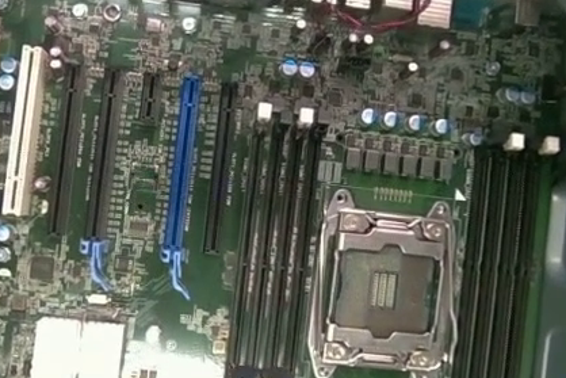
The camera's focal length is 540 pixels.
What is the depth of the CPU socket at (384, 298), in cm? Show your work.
True size ≈ 8.4 cm
Edges: (379, 368), (391, 213)
Size in pixels = sqrt((391 - 379)^2 + (368 - 213)^2) = 155 px
Distance from the camera = focal length * true size / size in pixels = 540 * 8.4 / 155 = 29.3 cm
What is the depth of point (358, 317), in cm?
28.7
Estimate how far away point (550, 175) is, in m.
0.298
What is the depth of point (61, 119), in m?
0.278
